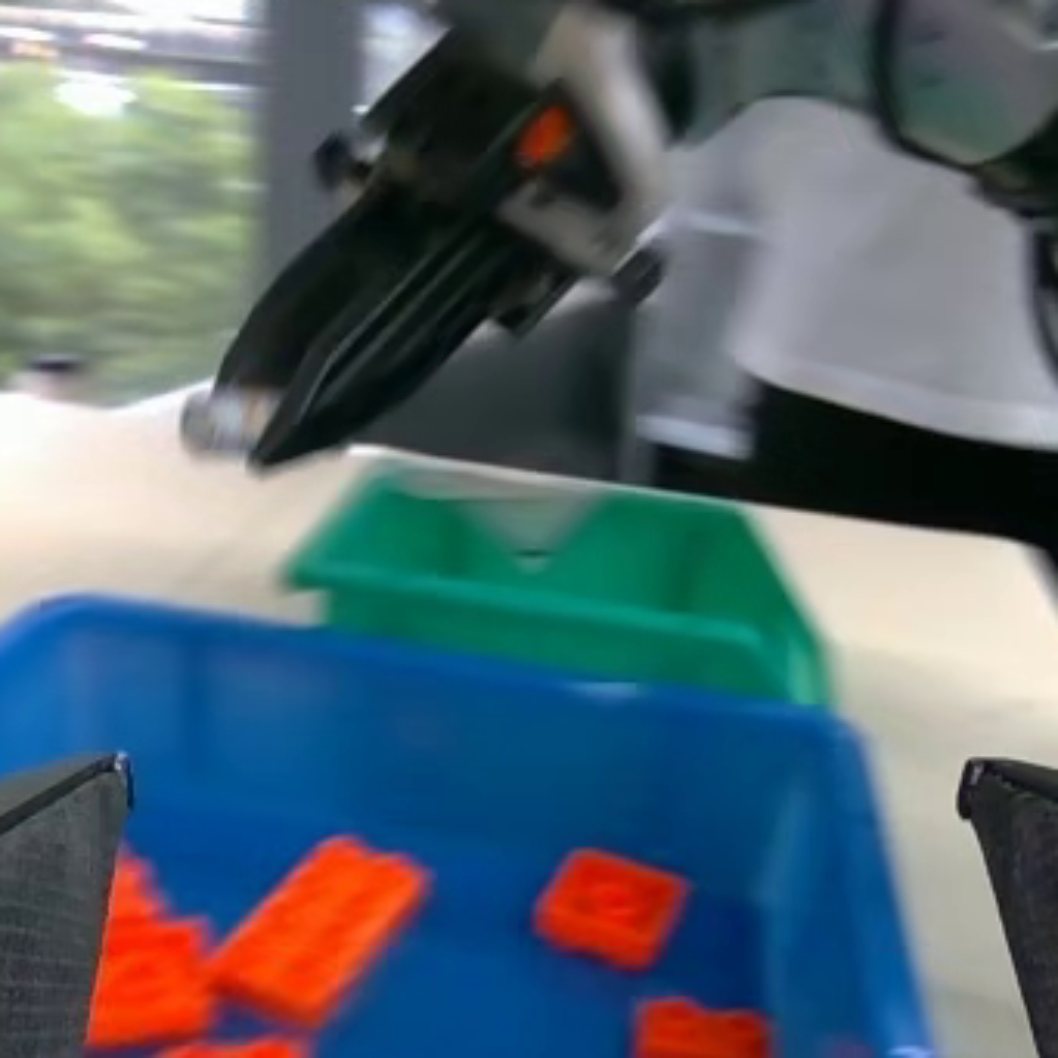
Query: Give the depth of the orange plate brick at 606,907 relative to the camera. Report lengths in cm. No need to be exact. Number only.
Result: 33
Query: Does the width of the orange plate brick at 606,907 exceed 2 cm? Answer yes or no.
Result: yes
